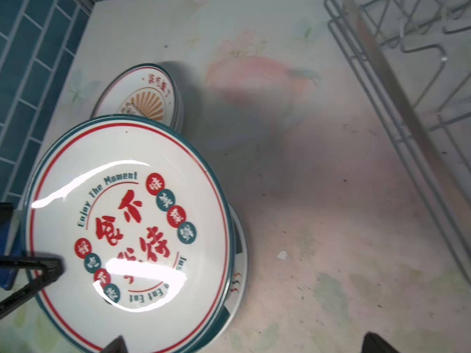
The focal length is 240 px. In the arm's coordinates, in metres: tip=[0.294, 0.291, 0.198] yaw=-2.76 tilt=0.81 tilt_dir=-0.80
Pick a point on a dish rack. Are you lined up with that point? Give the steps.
Dish rack: pixel (460, 62)
Going straight down, the gripper lands at: (302, 306)
Error right in the image ≈ 0.182 m
Error up in the image ≈ 0.233 m
Image right, in the arm's axes = (cos(yaw), sin(yaw)) = (cos(-2.76), sin(-2.76)) = (-0.928, -0.372)
Image up, in the arm's axes = (-sin(yaw), cos(yaw)) = (0.372, -0.928)
Move = error right × image right + error up × image up = 0.182 × (-0.928, -0.372) + 0.233 × (0.372, -0.928) = (-0.082, -0.284) m
New position = tip + move = (0.294, 0.291) + (-0.082, -0.284) = (0.212, 0.007) m
Distance to move = √((-0.082)² + (-0.284)²) = 0.296 m
Lined up (within 0.02 m)? 0.296 ≥ 0.02, so no
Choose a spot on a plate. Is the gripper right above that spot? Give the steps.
Plate: pixel (127, 211)
Going straight down, the gripper lands at: (302, 306)
Error right in the image ≈ -0.125 m
Error up in the image ≈ 0.079 m
Image right, in the arm's axes = (cos(yaw), sin(yaw)) = (cos(-2.76), sin(-2.76)) = (-0.928, -0.372)
Image up, in the arm's axes = (-sin(yaw), cos(yaw)) = (0.372, -0.928)
Move = error right × image right + error up × image up = -0.125 × (-0.928, -0.372) + 0.079 × (0.372, -0.928) = (0.145, -0.027) m
New position = tip + move = (0.294, 0.291) + (0.145, -0.027) = (0.439, 0.264) m
Distance to move = √(0.145² + (-0.027)²) = 0.147 m
Lined up (within 0.02 m)? 0.147 ≥ 0.02, so no
